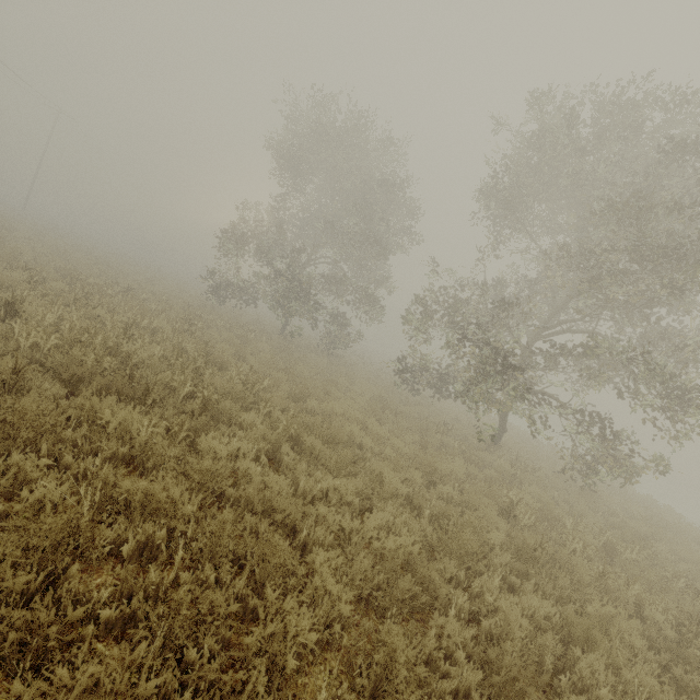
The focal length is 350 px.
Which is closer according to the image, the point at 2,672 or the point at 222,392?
the point at 2,672

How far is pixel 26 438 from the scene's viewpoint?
3.87 metres

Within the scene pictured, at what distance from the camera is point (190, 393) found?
22.3ft

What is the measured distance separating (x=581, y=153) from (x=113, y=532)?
15072 millimetres

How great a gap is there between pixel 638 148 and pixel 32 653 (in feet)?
54.9

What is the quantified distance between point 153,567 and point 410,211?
69.5 feet

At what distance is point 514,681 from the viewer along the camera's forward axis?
11.6 ft

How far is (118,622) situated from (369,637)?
7.59 ft

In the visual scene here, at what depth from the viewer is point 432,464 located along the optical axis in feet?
27.8

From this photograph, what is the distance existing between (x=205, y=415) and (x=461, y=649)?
4.83 meters

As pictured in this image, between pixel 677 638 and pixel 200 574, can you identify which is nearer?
pixel 200 574

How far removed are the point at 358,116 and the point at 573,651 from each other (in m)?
22.1

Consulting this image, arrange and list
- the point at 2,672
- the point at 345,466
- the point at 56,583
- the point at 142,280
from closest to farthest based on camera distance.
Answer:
the point at 2,672 → the point at 56,583 → the point at 345,466 → the point at 142,280

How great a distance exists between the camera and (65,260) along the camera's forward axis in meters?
17.5

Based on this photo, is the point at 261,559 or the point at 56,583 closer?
the point at 56,583

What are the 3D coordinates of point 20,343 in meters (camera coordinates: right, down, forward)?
(-5.55, -0.10, 5.89)

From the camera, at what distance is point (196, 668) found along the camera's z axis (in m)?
2.36

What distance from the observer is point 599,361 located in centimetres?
1348

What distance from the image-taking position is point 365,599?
13.1 ft

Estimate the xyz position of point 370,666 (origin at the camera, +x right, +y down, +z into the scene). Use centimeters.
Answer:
(18, 284, 314)

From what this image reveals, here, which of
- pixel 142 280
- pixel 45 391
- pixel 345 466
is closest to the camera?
pixel 45 391

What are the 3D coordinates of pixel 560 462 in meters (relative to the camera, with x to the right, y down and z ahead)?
(11.19, 5.96, 18.59)

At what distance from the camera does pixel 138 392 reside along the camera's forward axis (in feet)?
21.5
